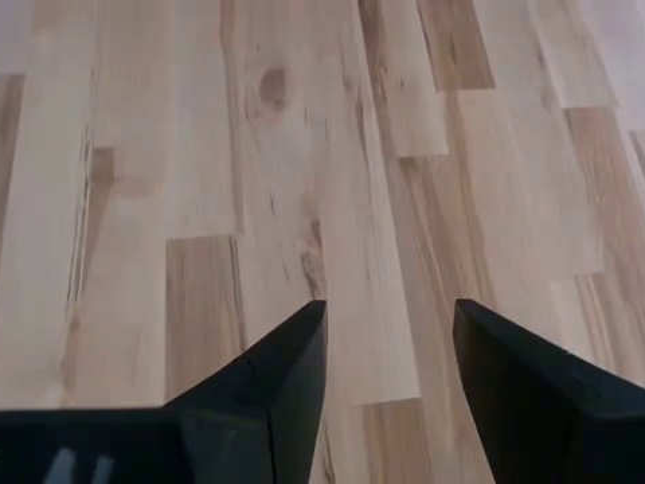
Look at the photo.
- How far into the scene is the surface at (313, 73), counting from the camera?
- 29.5 cm
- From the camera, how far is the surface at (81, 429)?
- 3.7 cm
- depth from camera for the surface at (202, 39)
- 30.2 cm
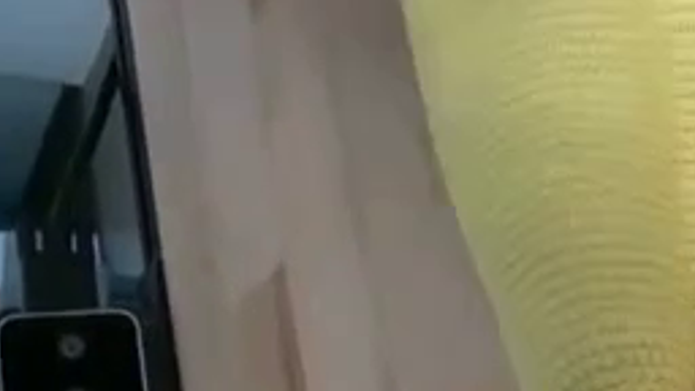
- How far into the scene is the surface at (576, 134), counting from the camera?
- 10.9 cm
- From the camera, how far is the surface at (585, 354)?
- 9.6 cm
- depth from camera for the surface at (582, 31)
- 11.5 cm
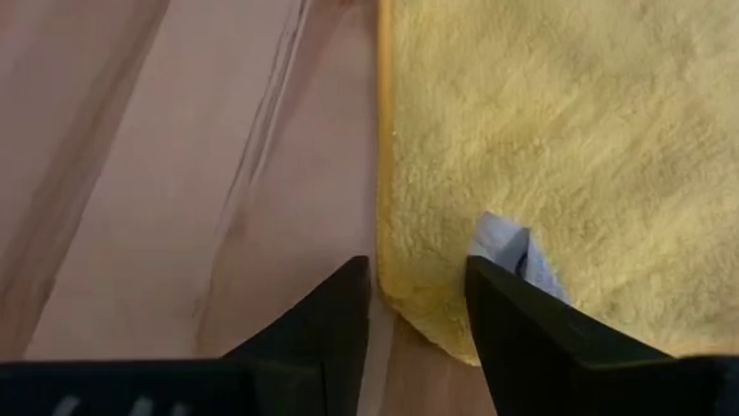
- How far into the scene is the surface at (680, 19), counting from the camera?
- 13.6 cm
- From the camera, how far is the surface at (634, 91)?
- 12.7 cm
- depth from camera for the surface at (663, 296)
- 11.0 cm
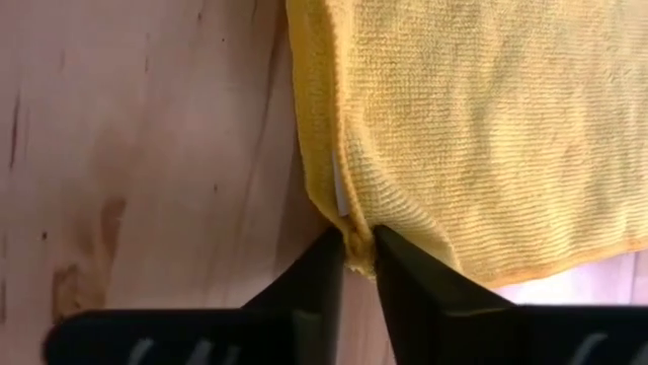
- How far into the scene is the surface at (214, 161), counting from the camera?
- 9.5 cm
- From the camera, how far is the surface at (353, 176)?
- 10.2 cm
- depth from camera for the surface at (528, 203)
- 12.7 cm
